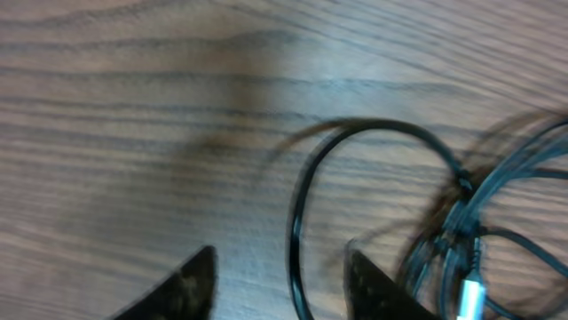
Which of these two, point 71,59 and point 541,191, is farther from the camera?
point 541,191

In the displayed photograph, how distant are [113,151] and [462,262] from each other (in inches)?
7.29

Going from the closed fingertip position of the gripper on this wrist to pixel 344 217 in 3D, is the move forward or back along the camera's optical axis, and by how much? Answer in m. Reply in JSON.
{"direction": "forward", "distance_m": 0.050}

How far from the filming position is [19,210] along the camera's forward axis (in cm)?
13.4

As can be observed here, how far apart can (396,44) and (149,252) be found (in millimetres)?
154

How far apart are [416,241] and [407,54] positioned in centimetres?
9.3

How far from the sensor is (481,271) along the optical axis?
0.155 meters

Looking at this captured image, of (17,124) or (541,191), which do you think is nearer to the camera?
(17,124)

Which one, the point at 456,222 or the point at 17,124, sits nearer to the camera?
the point at 17,124

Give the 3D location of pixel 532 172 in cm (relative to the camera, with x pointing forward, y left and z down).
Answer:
(14.6, -12.7, 0.6)

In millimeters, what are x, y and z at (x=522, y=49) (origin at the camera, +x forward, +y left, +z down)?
(134, -111, -52)

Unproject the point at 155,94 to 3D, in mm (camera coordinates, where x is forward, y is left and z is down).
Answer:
(128, 58, -30)

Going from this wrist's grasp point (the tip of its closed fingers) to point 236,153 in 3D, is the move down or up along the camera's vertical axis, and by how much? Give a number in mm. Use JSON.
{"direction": "up", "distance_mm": 37}

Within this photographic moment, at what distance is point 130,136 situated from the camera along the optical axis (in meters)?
0.131

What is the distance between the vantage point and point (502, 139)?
142mm

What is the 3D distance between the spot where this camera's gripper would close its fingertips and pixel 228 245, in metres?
0.057

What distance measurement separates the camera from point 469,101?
0.137 meters

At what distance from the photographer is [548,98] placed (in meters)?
0.139

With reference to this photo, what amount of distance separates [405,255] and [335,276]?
0.126 feet

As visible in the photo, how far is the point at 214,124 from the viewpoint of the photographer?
0.132 metres

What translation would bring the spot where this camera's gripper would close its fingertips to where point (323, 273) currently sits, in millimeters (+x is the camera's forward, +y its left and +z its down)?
(55, -21, 25)

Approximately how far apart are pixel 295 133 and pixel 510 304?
0.511 feet

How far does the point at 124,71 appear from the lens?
0.126 meters

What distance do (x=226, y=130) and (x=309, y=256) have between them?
0.076 m

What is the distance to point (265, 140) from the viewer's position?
0.444 ft
